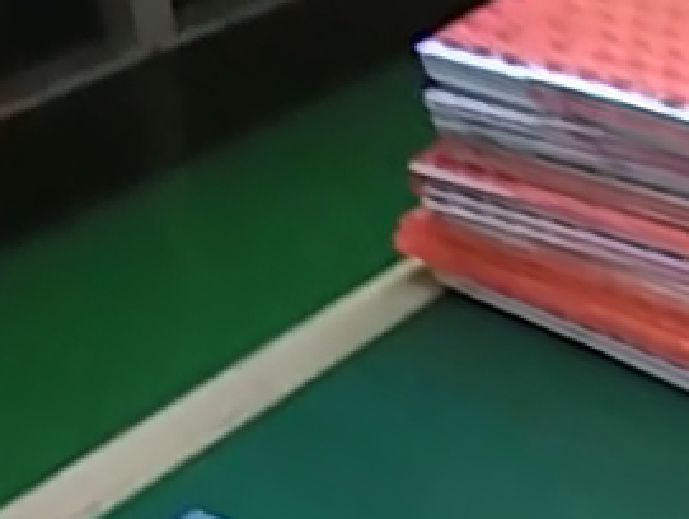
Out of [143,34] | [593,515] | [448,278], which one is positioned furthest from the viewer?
[143,34]

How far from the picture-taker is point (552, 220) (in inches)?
32.24

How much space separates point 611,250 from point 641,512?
5.43 inches

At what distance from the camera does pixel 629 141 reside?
2.393 ft

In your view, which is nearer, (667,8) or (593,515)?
(593,515)

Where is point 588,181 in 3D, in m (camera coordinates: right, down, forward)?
(0.123, -0.039, 0.792)

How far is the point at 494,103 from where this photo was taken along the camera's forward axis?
79.8cm

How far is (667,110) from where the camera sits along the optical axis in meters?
0.71

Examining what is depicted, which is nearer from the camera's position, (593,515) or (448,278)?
(593,515)

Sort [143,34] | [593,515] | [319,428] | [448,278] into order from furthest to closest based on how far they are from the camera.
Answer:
[143,34] → [448,278] → [319,428] → [593,515]

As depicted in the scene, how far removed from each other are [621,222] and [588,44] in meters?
0.09

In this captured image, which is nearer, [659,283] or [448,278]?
[659,283]

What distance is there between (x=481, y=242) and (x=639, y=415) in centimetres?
14.1

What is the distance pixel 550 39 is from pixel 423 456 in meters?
0.22

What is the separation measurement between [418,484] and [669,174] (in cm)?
18.8

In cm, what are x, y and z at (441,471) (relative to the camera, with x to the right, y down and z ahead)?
(4.6, 10.2, 75.1)

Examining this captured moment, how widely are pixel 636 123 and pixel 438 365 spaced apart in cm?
19.1

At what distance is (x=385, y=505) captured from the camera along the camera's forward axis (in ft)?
2.37

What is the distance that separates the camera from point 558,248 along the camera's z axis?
0.82 meters

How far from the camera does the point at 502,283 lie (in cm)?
86.8

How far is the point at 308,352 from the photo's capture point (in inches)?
33.65

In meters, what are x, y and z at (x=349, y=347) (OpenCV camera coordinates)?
(0.003, 0.048, 0.866)

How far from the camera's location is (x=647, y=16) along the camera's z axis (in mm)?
807
